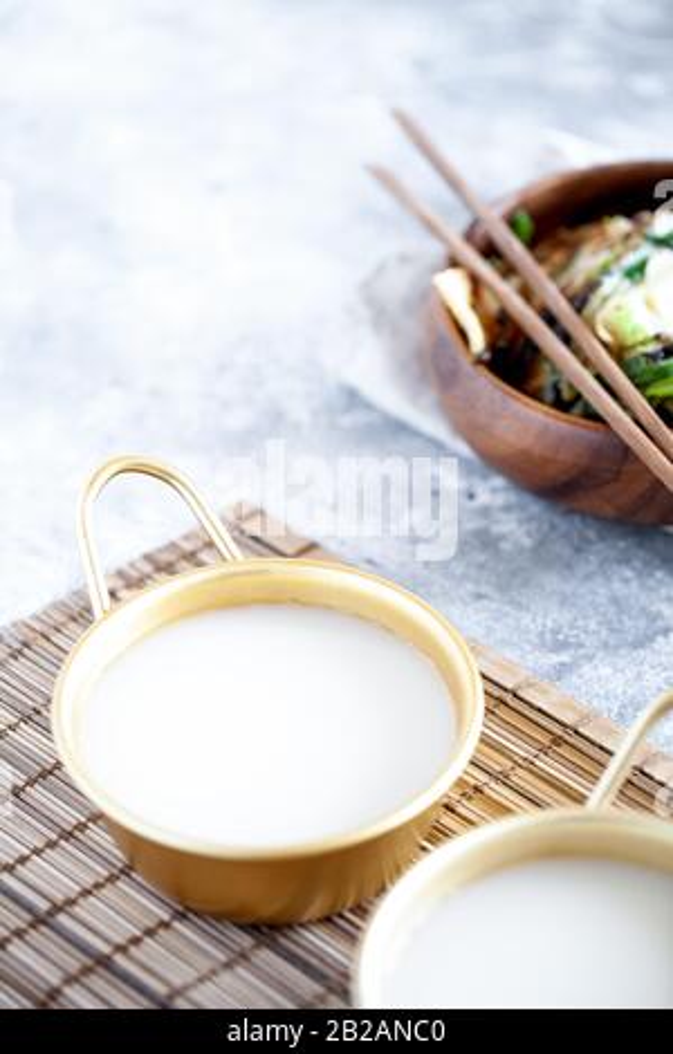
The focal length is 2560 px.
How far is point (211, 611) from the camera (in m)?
0.78
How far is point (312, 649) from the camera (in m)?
0.76
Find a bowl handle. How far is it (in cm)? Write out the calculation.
Position in the image: (155, 474)
Endpoints: (79, 539), (203, 498)
Size in pixels = √((203 - 79)² + (539 - 498)²) = 131 px
Real size ≈ 3.9 cm
Distance = focal length × real size / size in pixels = 2560 × 3.9 / 131 = 76.2 cm
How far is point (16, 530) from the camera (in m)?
0.93
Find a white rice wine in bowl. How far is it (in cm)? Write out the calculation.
Position in the image: (268, 725)
Endpoints: (79, 734), (452, 716)
Size in pixels = √((452 - 79)² + (734 - 716)²) = 373 px
Real size ≈ 10.6 cm
Distance = focal length × real size / size in pixels = 2560 × 10.6 / 373 = 72.8 cm
